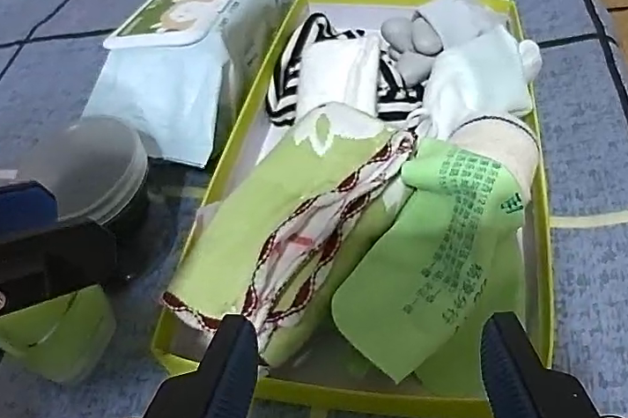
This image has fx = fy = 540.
Query: How far off is the green sock at 418,285 from whoever took this picture? Measure in cm. Leave out the unit.
Result: 19.9
Query: How long is the green sock at 418,285 in reality? Measure in cm. Leave out the unit.
Result: 8.5
